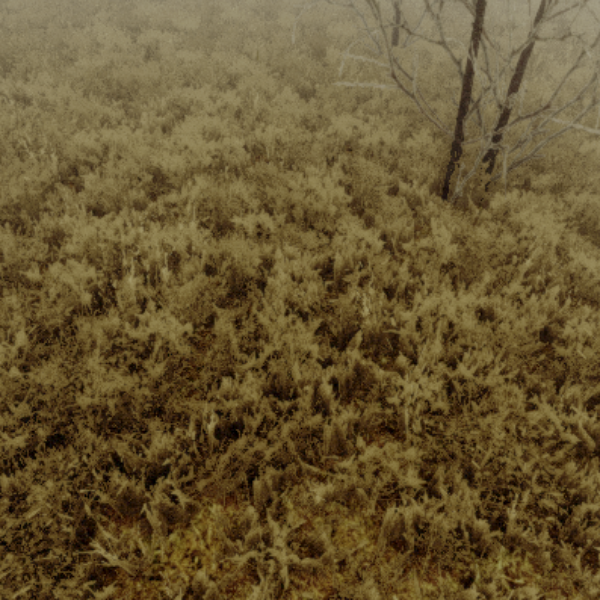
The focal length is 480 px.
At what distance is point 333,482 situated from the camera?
3.25m

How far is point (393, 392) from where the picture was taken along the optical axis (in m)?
3.69

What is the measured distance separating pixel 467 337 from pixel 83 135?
16.7ft

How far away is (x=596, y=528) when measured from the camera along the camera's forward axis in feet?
9.91

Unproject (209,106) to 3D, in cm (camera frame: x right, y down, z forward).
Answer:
(-131, -286, 690)

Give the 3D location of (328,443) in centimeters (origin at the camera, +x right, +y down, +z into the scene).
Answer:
(21, 93, 343)

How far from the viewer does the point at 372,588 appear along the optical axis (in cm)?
264

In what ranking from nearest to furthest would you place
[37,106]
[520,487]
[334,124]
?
[520,487], [334,124], [37,106]

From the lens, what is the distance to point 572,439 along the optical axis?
3.23 meters

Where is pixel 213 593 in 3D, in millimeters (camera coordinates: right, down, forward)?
(-439, 1545, 2943)

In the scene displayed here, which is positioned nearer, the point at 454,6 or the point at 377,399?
the point at 377,399

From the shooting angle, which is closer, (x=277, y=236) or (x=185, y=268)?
(x=185, y=268)

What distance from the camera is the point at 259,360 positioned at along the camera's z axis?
3.59 metres

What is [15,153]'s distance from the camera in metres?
5.93

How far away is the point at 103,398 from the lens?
333 centimetres

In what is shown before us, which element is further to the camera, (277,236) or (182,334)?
(277,236)

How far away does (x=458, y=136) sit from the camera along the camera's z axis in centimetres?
528

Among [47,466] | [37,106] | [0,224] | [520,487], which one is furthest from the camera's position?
[37,106]

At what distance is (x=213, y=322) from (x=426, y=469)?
6.88 feet

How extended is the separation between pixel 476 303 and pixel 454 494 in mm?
1578

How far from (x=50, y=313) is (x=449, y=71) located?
7420 millimetres

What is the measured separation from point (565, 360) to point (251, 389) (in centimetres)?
237

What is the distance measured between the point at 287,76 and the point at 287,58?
0.36 meters
